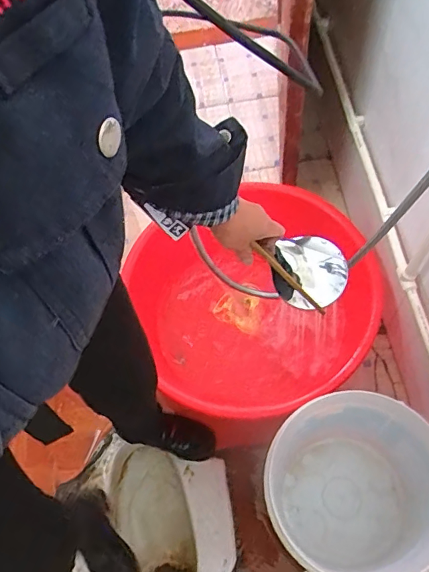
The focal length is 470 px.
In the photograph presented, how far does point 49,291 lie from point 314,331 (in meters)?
1.018

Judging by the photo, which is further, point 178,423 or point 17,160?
point 178,423

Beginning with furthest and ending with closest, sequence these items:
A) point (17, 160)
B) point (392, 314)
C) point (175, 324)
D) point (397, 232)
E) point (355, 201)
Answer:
point (355, 201)
point (175, 324)
point (392, 314)
point (397, 232)
point (17, 160)

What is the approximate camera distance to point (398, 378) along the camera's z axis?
114.3cm

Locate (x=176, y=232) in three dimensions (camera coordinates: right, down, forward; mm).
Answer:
(-42, -59, 539)

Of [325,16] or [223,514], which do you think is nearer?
[223,514]

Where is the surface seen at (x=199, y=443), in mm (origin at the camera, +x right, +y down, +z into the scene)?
(-34, 373, 1097)

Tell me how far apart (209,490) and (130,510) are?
0.765 ft

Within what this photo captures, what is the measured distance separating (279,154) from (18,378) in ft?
4.653

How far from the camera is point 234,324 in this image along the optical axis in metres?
1.222

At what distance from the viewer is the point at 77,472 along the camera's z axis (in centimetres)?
109.2

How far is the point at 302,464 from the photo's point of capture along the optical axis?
1056 mm

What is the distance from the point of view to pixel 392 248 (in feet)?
3.280

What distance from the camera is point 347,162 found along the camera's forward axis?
1.344m

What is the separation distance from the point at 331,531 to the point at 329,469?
132 mm

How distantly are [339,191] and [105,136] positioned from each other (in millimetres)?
1338

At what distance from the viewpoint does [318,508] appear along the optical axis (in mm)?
997

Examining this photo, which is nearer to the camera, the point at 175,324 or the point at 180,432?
the point at 180,432

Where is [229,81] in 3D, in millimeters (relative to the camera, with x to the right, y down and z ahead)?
(54, -687, 1657)

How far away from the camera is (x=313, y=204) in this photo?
1198 mm

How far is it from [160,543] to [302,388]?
0.509 meters

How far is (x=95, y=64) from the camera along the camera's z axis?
18.3 cm

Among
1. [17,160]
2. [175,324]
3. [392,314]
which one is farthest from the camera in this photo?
[175,324]
